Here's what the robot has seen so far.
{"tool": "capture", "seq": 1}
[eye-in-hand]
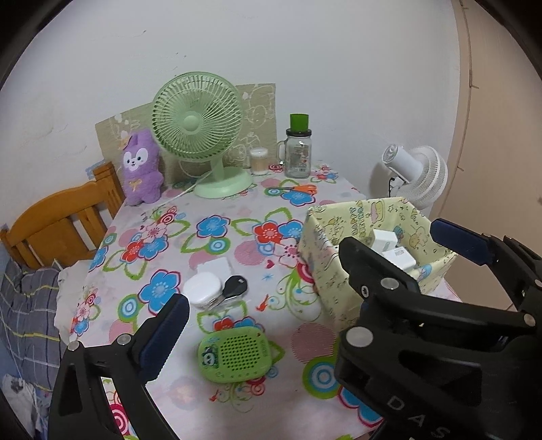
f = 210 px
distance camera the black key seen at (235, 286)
about 10.8 in
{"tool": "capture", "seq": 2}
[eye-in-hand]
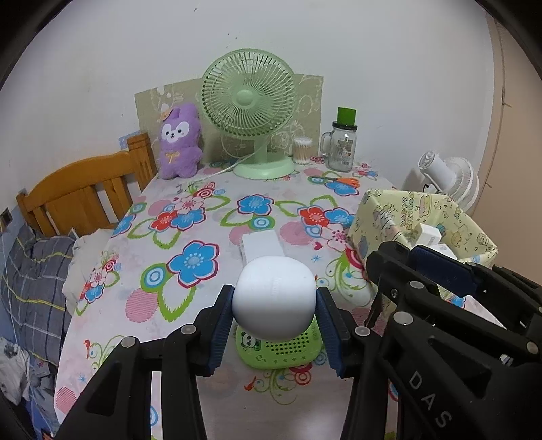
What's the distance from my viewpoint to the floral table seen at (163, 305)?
about 9.4 in
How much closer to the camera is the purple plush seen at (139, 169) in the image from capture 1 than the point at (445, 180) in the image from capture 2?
3.7 in
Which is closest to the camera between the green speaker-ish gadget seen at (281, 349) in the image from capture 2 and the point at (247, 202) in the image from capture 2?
the green speaker-ish gadget seen at (281, 349) in the image from capture 2
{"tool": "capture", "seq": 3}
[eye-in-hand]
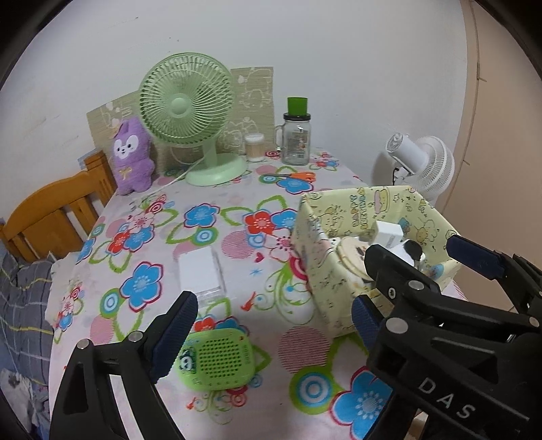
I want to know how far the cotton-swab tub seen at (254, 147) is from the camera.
about 21.6 in
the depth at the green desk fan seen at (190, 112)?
about 12.7 in
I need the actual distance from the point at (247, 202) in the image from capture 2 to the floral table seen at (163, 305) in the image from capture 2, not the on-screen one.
about 10.4 in
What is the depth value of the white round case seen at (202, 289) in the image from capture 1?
about 10.0 in
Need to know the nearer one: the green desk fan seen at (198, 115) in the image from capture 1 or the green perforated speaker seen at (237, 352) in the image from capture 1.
the green perforated speaker
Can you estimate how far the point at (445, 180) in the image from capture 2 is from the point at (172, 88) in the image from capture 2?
about 39.2 in
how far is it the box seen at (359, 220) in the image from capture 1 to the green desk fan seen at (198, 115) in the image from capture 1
about 14.3 in
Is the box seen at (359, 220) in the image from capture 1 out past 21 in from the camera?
no
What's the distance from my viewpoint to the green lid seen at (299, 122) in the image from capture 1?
about 19.4 in
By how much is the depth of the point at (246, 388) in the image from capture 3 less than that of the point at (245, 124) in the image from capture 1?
16.1 in
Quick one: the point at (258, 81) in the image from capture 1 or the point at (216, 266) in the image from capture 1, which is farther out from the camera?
the point at (258, 81) in the image from capture 1
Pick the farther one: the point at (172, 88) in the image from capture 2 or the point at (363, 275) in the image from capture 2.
the point at (172, 88) in the image from capture 2
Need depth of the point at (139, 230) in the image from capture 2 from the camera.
about 14.2 in
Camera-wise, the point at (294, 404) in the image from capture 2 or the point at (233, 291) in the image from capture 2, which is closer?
the point at (233, 291) in the image from capture 2
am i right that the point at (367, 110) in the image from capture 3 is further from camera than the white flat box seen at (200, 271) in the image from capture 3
yes
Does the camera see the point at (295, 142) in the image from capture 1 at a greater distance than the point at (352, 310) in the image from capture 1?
yes
